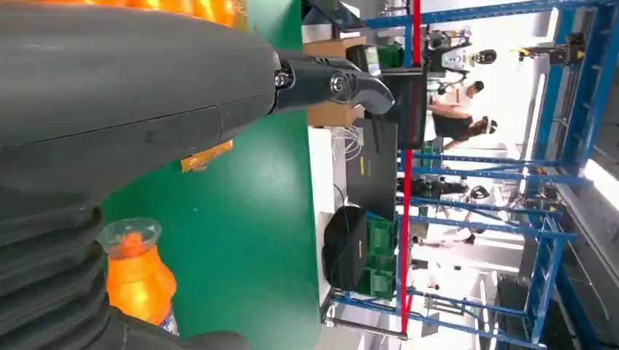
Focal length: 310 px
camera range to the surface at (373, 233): 2.96 m.
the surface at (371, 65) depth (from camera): 0.77 m.
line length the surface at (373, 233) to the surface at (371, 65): 2.37 m.
